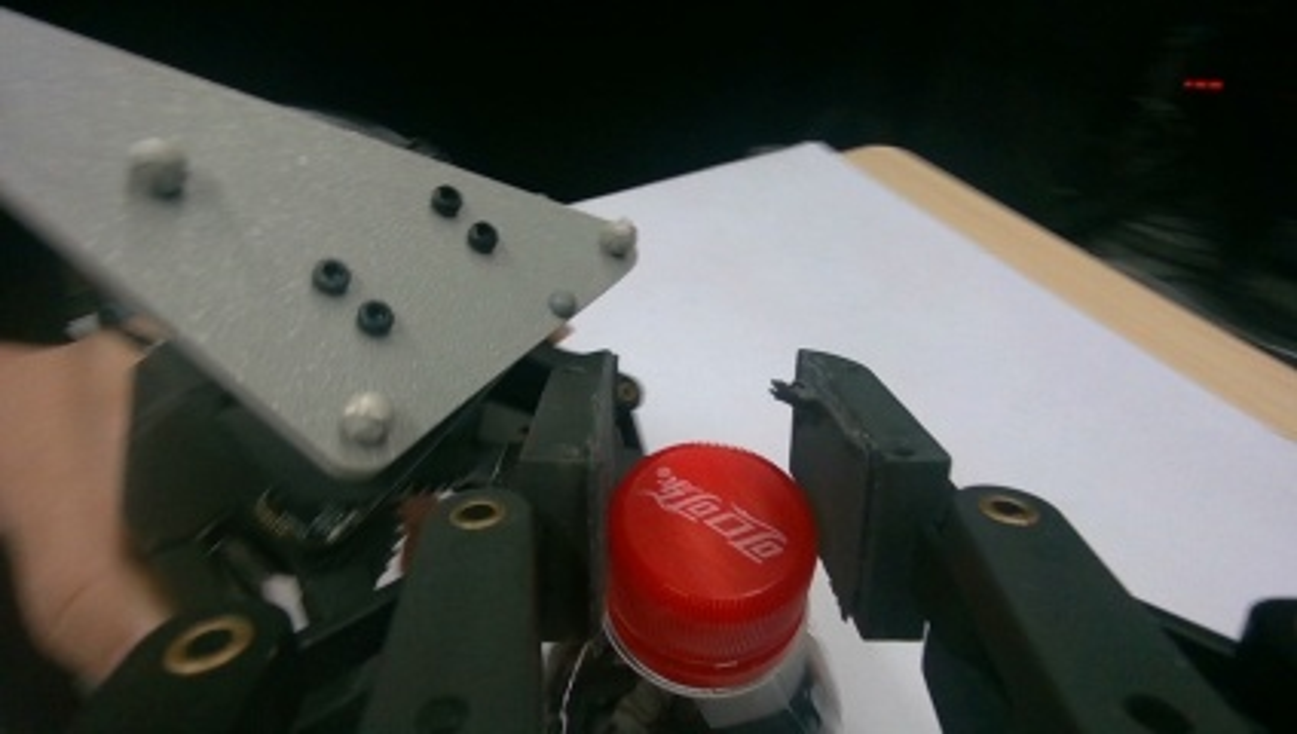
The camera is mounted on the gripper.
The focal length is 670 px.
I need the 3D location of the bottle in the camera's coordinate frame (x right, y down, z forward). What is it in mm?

(8, 42, 95)

